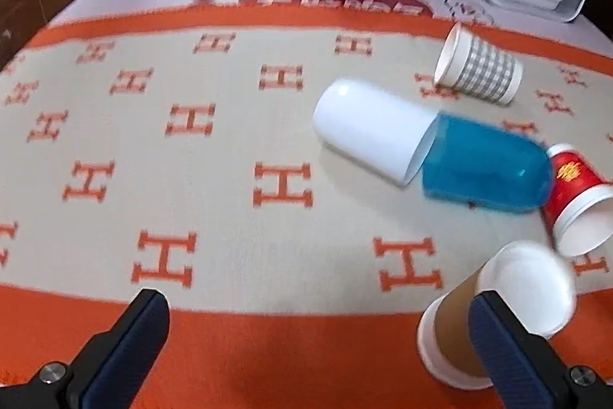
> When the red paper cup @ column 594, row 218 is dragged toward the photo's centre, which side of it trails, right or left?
right
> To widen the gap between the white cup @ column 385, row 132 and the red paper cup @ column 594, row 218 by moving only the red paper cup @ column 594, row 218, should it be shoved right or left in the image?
right
